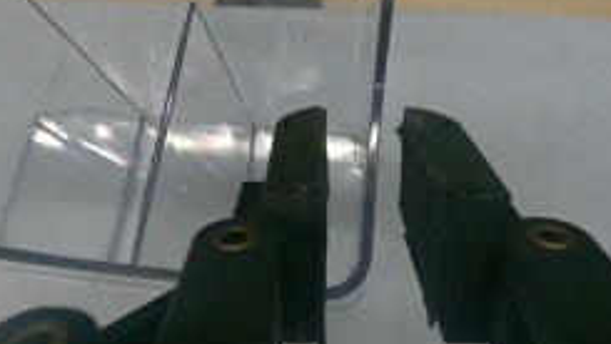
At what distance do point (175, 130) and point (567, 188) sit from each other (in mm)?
139

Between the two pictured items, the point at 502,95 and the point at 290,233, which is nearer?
the point at 290,233

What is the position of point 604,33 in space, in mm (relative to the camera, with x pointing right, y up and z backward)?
(110, 51, -193)

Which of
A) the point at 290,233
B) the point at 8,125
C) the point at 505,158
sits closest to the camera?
the point at 290,233

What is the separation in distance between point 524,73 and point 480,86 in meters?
0.017

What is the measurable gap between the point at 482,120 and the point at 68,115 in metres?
0.154

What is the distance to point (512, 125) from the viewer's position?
0.617 feet

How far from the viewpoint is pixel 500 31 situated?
196mm

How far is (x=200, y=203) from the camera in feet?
0.631

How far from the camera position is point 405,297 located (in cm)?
17.7

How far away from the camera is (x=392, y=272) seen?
179mm

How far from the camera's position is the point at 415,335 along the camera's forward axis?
174 millimetres

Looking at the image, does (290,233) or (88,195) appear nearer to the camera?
(290,233)

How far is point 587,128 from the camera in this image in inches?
7.33

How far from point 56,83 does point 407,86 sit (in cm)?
13.6

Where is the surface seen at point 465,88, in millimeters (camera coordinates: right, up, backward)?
(58, 30, -192)

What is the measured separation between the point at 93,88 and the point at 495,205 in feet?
0.582

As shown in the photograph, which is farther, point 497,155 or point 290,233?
point 497,155

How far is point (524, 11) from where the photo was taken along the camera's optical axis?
225mm

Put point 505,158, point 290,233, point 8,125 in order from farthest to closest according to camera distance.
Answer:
point 8,125
point 505,158
point 290,233

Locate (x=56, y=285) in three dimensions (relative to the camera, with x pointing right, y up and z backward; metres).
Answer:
(-0.085, -0.038, -0.191)

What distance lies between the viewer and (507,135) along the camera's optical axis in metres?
0.187

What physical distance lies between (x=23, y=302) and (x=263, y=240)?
0.153 m
